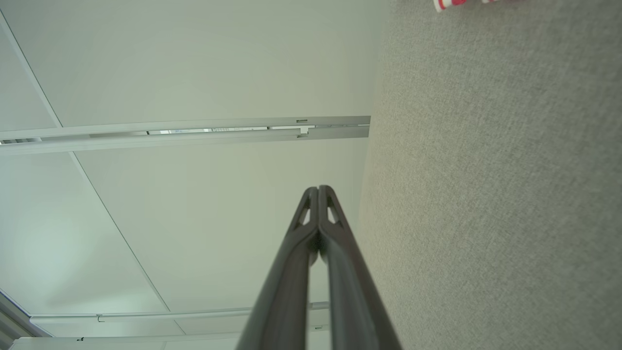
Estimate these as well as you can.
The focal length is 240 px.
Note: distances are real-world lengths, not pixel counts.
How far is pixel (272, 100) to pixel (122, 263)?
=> A string stretched from pixel (272, 100) to pixel (122, 263) would measure 942 millimeters.
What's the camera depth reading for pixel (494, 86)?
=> Seen from the camera, pixel (494, 86) lies at a depth of 153 millimeters.
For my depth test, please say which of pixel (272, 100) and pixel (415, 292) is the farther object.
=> Comparing pixel (272, 100) with pixel (415, 292), the object at greater depth is pixel (272, 100).
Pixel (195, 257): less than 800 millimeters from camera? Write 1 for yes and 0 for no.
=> 0
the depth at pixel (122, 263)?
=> The distance between the camera and pixel (122, 263) comes out to 992 millimeters.
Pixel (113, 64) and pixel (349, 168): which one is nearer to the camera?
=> Of the two, pixel (113, 64) and pixel (349, 168), the one nearest the camera is pixel (113, 64).
